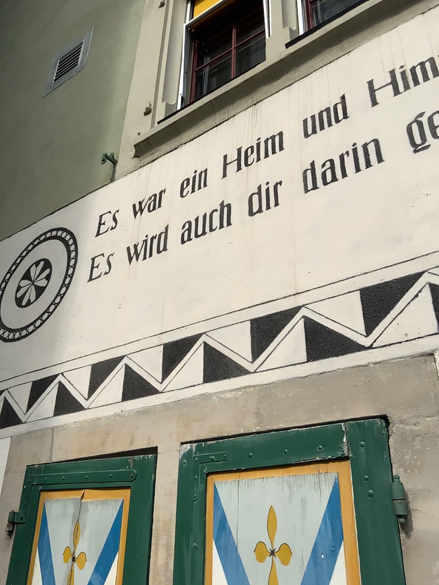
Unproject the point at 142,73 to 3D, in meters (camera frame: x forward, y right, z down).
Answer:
(3.06, -0.46, -1.29)

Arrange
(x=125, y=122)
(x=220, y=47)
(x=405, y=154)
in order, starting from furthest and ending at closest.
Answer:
(x=220, y=47)
(x=125, y=122)
(x=405, y=154)

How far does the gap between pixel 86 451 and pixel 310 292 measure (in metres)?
1.08

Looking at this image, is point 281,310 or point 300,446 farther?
point 281,310

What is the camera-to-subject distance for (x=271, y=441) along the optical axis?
1.60 meters

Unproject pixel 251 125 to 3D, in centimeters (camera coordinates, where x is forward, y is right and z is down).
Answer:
(229, 14, -74)

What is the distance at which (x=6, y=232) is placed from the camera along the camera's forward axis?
342cm

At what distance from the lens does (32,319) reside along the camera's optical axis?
2.67m

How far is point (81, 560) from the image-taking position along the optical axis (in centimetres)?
182

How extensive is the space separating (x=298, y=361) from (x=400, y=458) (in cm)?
43

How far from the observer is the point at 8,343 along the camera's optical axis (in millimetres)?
2694

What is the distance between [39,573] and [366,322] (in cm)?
149

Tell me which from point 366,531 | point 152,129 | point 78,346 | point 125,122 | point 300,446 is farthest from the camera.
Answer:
point 125,122

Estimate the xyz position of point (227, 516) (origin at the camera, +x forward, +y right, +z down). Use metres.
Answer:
(1.57, 0.02, 0.68)

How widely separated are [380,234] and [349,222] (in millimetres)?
132

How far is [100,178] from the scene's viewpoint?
2.88 meters

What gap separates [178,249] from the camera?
2.22m

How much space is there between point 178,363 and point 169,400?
14 cm

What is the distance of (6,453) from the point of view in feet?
7.58

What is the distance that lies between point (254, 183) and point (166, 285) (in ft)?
1.81

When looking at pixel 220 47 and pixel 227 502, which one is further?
pixel 220 47

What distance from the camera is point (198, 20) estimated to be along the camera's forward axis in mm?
3275
